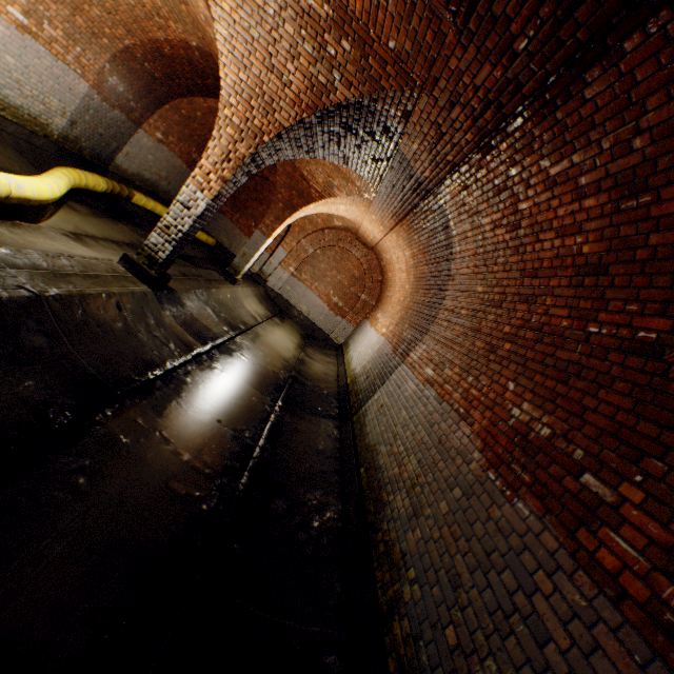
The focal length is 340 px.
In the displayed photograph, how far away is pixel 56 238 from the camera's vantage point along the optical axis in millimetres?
5598

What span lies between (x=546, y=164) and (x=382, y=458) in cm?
393

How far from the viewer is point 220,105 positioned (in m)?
5.19

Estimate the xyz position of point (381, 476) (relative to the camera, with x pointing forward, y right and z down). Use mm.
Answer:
(4469, 594, 1850)

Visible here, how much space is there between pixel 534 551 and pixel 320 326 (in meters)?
14.3

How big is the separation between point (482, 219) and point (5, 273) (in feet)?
18.4

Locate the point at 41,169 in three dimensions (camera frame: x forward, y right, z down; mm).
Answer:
(7684, -6735, -3830)

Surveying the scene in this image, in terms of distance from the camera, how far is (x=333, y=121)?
5.05m

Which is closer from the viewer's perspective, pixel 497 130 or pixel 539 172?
pixel 539 172

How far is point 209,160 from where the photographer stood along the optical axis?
17.9 ft

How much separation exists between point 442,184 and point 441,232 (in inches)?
46.2

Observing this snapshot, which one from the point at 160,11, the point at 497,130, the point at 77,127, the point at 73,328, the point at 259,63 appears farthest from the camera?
the point at 77,127

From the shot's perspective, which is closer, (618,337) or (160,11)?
(618,337)

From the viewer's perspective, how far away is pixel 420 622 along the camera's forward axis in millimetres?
2521

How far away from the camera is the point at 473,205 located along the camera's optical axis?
474 centimetres

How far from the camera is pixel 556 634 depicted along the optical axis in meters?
1.80

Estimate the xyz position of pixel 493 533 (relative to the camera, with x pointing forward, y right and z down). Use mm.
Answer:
(2525, 1172, 1472)

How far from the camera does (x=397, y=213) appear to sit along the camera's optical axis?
770 cm

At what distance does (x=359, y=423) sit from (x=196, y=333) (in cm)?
360

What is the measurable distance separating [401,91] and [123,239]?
756 cm

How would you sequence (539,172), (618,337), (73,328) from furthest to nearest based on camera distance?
1. (73,328)
2. (539,172)
3. (618,337)

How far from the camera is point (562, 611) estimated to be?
6.06ft

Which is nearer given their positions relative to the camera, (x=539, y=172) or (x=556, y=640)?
(x=556, y=640)
